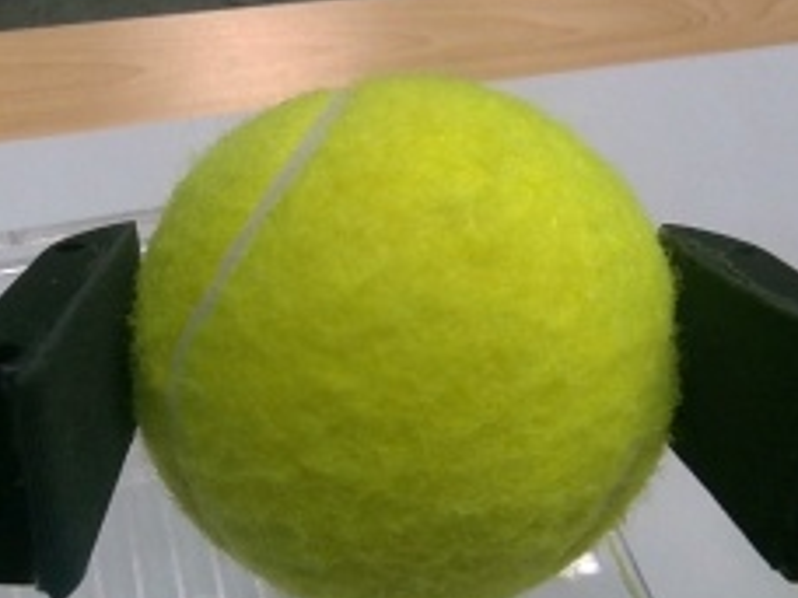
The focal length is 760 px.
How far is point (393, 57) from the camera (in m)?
0.376
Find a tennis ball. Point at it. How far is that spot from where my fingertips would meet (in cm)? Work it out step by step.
Where the fingertips would meet: pixel (379, 310), depth ~ 10.8 cm
Tennis ball: pixel (404, 351), depth ~ 7.8 cm
Ahead = object depth - fingertip depth = 7.8 - 10.8 = -3.0 cm
Right of the fingertips ~ 0.1 cm
Down from the fingertips ~ 0.5 cm
Distance = sqrt(ahead**2 + right**2 + down**2) = sqrt((-3.0)**2 + 0.1**2 + 0.5**2) = 3.0 cm
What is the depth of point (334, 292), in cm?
7.9
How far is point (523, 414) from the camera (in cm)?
8.1
